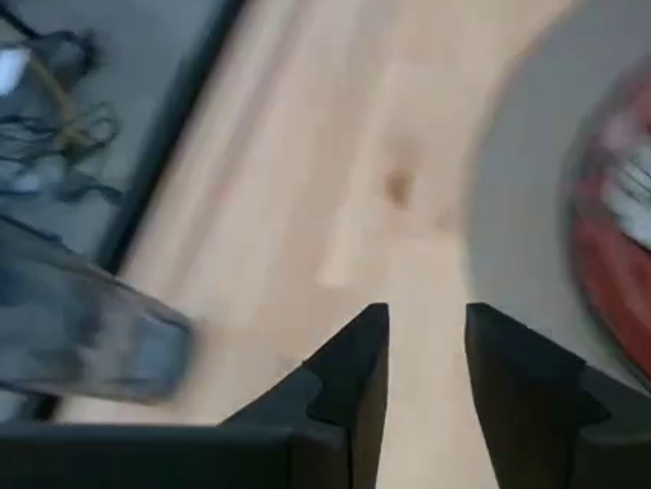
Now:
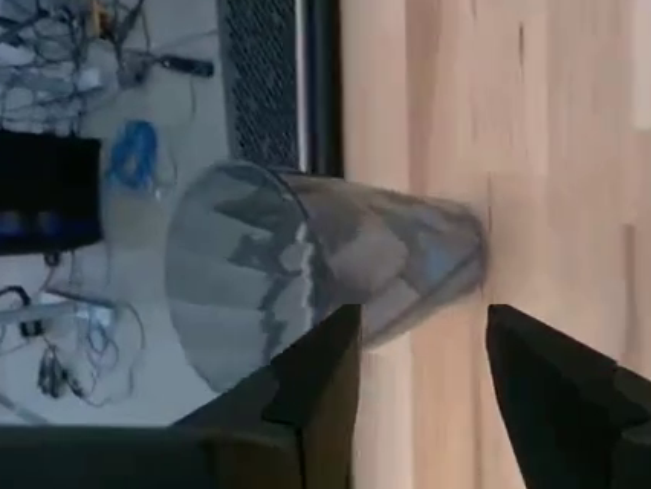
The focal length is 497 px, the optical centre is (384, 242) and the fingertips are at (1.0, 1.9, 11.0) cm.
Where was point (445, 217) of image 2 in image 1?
[157, 317]
